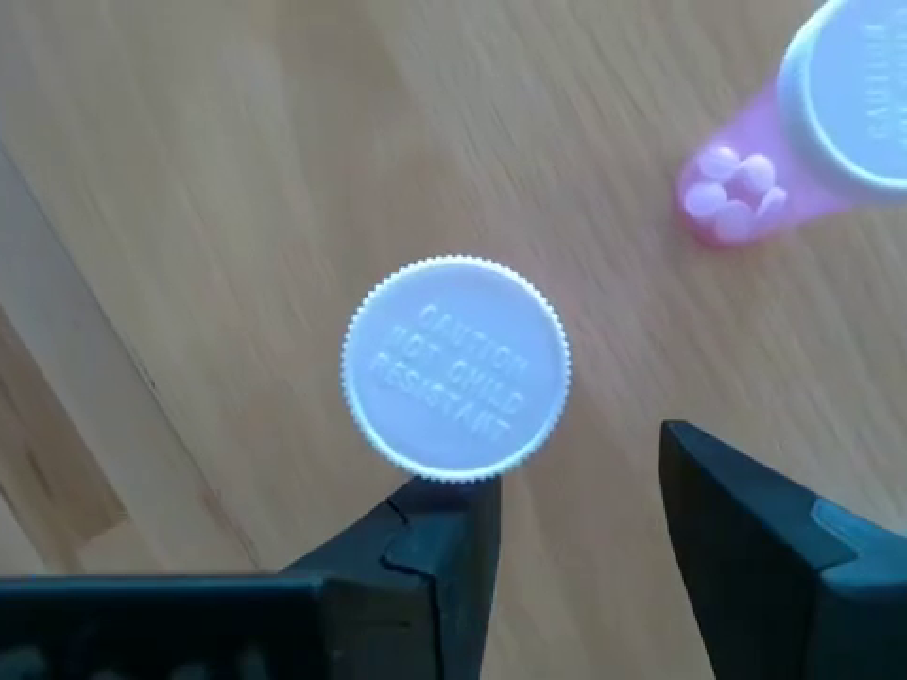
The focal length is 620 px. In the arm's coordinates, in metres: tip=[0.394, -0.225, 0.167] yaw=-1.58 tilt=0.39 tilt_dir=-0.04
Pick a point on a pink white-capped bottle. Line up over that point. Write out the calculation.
Pink white-capped bottle: pixel (879, 114)
Where the gripper would land: (579, 430)
Error right in the picture ≈ 0.030 m
Error up in the picture ≈ 0.044 m
Picture right, in the arm's axes = (cos(yaw), sin(yaw)) = (cos(-1.58), sin(-1.58)) = (-0.009, -1.000)
Picture up, in the arm's axes = (-sin(yaw), cos(yaw)) = (1.000, -0.009)
Move = error right · picture right + error up · picture up = 0.030 · (-0.009, -1.000) + 0.044 · (1.000, -0.009) = (0.044, -0.030) m
Goal = tip + move = (0.394, -0.225) + (0.044, -0.030) = (0.438, -0.255) m
Length of the move = √(0.044² + (-0.030)²) = 0.053 m
Lined up before the move (within 0.02 m)? 0.053 ≥ 0.02, so no
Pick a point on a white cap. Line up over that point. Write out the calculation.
White cap: pixel (454, 346)
Where the gripper would land: (579, 430)
Error right in the picture ≈ -0.019 m
Error up in the picture ≈ 0.017 m
Picture right, in the arm's axes = (cos(yaw), sin(yaw)) = (cos(-1.58), sin(-1.58)) = (-0.009, -1.000)
Picture up, in the arm's axes = (-sin(yaw), cos(yaw)) = (1.000, -0.009)
Move = error right · picture right + error up · picture up = -0.019 · (-0.009, -1.000) + 0.017 · (1.000, -0.009) = (0.017, 0.019) m
Goal = tip + move = (0.394, -0.225) + (0.017, 0.019) = (0.411, -0.206) m
Length of the move = √(0.017² + 0.019²) = 0.025 m
Lined up before the move (within 0.02 m)? 0.025 ≥ 0.02, so no
